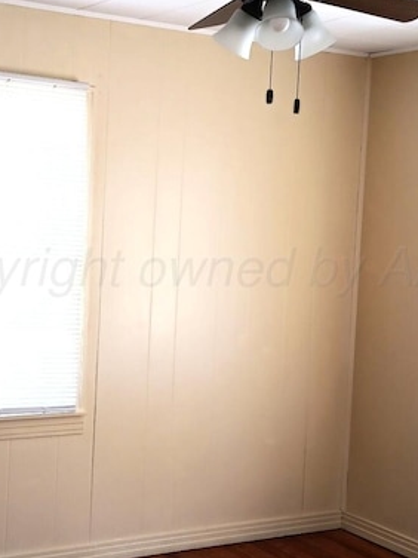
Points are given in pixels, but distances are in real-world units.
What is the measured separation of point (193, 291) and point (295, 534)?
5.06 ft

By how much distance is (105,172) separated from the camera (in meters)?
4.76

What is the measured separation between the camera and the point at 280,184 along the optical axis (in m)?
5.37

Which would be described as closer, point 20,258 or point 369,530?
point 20,258

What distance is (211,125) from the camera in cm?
508

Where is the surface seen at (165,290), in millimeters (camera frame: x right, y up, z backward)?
(-224, -56, -5007)

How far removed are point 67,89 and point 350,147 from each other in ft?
5.85

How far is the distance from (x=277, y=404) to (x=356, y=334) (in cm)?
64

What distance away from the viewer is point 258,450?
17.8ft

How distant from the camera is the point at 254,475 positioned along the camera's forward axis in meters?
5.42

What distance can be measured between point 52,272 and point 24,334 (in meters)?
0.32

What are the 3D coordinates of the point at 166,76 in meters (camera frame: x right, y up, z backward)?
(-0.21, 1.01, -4.92)

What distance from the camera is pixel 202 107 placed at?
5.05 metres

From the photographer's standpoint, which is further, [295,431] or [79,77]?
[295,431]

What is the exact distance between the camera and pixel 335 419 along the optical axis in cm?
569

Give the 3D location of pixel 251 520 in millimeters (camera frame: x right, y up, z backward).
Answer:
(225, -1309, -5419)

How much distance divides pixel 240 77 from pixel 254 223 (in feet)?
2.50

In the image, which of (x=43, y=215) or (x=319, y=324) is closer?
(x=43, y=215)

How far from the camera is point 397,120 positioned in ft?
17.9

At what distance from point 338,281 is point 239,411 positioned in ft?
3.13

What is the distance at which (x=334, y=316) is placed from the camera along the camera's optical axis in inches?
222
